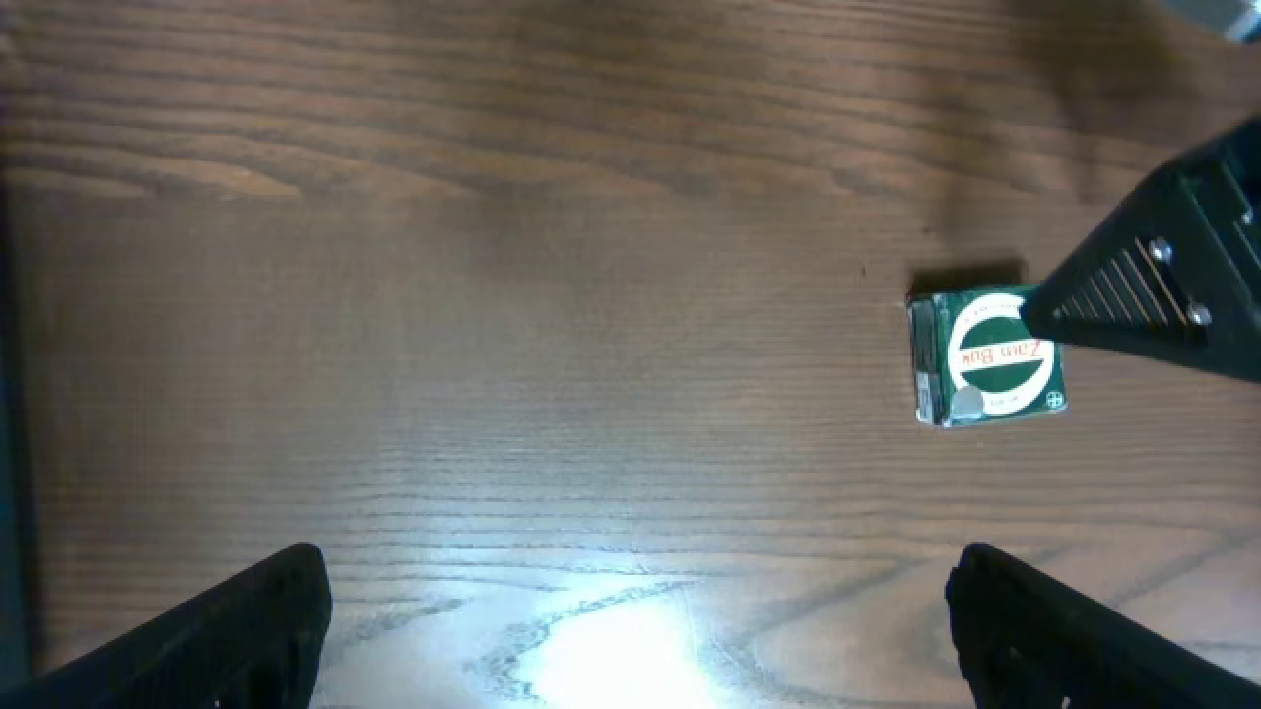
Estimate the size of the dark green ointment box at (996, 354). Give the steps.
True size ≈ 6.6 cm
Endpoints: (913, 364), (1059, 347)
Size in pixels = √((1059 − 913)² + (364 − 347)²) = 147 px
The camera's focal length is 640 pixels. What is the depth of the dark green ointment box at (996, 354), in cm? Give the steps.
Distance from the camera = focal length × true size ÷ size in pixels = 640 × 6.6 ÷ 147 = 28.7 cm
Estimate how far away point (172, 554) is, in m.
0.28
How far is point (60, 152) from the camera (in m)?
0.26
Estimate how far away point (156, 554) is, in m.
0.27
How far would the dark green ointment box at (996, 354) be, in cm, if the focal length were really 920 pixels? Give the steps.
Distance from the camera = focal length × true size ÷ size in pixels = 920 × 6.6 ÷ 147 = 41.3 cm
